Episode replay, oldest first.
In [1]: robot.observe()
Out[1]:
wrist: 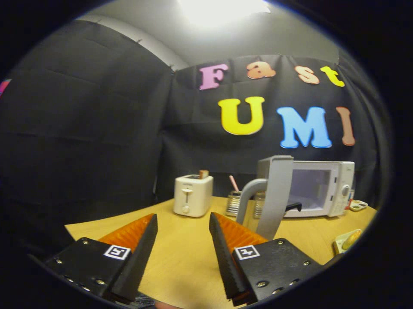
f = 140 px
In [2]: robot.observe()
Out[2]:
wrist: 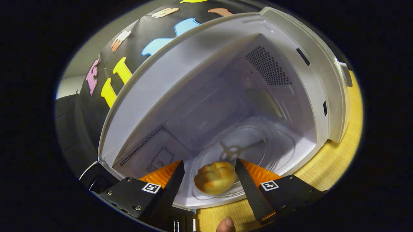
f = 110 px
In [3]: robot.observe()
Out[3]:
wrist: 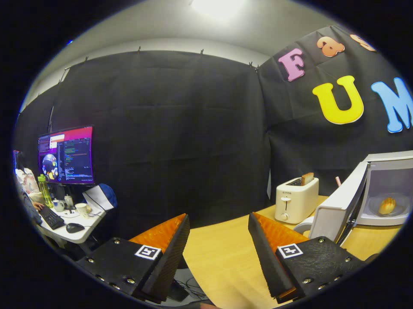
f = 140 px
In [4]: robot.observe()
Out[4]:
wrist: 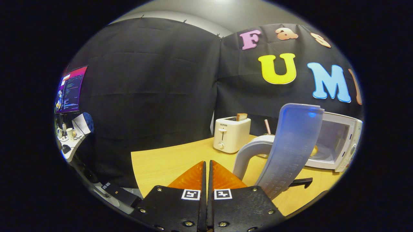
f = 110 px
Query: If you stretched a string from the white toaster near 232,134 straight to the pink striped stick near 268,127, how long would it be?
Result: 206 mm
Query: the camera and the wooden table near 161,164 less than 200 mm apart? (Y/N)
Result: N
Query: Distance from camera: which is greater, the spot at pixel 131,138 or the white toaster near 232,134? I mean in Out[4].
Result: the spot at pixel 131,138
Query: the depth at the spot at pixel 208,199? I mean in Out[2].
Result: 136 mm
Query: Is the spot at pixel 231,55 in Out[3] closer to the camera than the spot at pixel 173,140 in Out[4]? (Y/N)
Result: N
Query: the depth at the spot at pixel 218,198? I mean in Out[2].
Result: 133 mm
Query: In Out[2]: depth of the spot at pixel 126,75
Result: 325 mm
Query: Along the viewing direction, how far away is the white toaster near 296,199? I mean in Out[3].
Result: 345 mm
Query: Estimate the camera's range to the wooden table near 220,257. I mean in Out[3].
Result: 257 mm
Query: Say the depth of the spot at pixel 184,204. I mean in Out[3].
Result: 699 mm
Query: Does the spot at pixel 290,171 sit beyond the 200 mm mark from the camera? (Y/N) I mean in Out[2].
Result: N
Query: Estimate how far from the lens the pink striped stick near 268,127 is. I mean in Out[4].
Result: 462 mm
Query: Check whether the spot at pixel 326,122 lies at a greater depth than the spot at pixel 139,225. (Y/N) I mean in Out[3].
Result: N
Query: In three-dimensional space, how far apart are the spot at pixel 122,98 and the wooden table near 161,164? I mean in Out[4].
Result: 519 mm
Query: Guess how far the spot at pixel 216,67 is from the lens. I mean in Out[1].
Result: 958 mm
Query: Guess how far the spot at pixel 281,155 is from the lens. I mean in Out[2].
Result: 133 mm
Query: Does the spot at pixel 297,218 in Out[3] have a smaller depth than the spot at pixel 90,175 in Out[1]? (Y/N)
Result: Y
